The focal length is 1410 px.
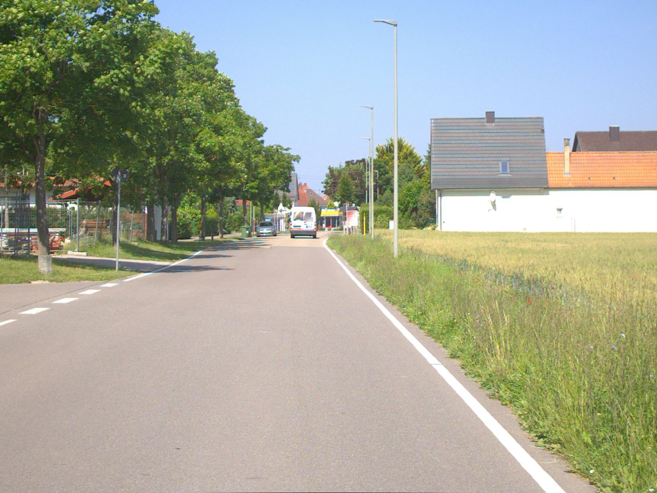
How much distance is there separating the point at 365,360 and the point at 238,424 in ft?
15.9

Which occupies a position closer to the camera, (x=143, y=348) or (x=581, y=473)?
(x=581, y=473)

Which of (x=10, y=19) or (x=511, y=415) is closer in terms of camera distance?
(x=511, y=415)

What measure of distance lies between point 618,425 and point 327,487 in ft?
6.77

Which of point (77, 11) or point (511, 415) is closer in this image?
point (511, 415)

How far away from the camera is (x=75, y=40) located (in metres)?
35.3

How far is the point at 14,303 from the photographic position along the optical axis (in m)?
24.7

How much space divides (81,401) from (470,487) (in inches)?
178

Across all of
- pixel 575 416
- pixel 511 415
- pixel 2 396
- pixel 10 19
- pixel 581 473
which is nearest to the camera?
pixel 581 473

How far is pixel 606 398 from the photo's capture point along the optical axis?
881 centimetres

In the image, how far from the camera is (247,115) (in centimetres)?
7540

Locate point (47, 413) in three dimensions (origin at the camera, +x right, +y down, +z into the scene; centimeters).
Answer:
(-217, 128, 1085)

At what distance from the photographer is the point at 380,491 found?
25.9 feet

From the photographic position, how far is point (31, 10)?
35.3 meters

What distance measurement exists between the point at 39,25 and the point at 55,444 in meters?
27.6

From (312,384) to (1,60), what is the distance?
82.7ft

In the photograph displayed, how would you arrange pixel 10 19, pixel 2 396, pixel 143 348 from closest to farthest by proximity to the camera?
pixel 2 396, pixel 143 348, pixel 10 19

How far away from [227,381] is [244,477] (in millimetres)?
5000

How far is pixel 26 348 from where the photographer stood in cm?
1611

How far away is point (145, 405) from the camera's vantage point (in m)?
11.2

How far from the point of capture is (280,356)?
1542 cm

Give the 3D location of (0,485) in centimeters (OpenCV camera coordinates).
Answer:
(-187, 135, 801)

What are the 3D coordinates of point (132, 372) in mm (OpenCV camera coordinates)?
(-1928, 1228, 13827)
